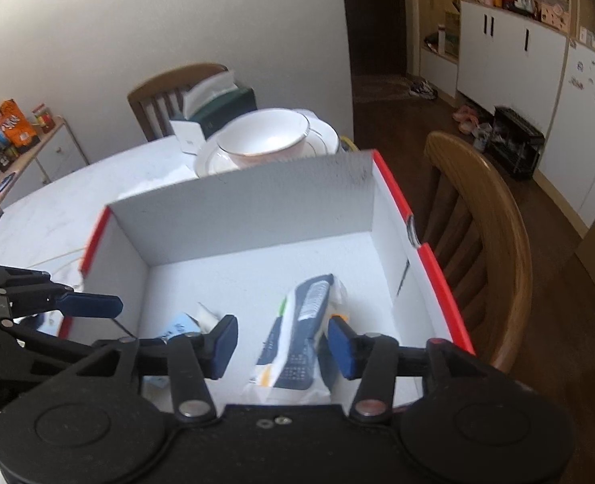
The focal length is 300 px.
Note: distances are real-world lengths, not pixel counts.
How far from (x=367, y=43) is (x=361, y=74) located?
0.343 m

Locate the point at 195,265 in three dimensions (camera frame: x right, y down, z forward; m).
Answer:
(-0.118, 0.027, 0.333)

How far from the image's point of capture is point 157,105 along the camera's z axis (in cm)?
106.3

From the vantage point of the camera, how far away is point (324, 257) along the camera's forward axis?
31.9 cm

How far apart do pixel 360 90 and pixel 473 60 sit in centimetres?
106.6

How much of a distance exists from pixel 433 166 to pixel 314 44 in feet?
2.862

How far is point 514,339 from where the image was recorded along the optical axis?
7.96 inches

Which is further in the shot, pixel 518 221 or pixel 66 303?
pixel 518 221

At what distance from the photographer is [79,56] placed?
79.5 centimetres

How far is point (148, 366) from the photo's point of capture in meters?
0.078

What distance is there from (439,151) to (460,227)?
13.1 cm

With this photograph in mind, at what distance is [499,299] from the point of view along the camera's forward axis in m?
0.262

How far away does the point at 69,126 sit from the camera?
0.998m

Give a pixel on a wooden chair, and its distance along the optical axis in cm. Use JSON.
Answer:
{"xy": [487, 235], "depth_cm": 33.7}

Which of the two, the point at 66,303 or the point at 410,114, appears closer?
the point at 66,303

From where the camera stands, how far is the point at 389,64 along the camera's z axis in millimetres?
2515

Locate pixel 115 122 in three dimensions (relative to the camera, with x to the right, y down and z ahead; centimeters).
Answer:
(-79.7, -53.8, 107.1)

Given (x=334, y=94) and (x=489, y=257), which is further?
(x=334, y=94)
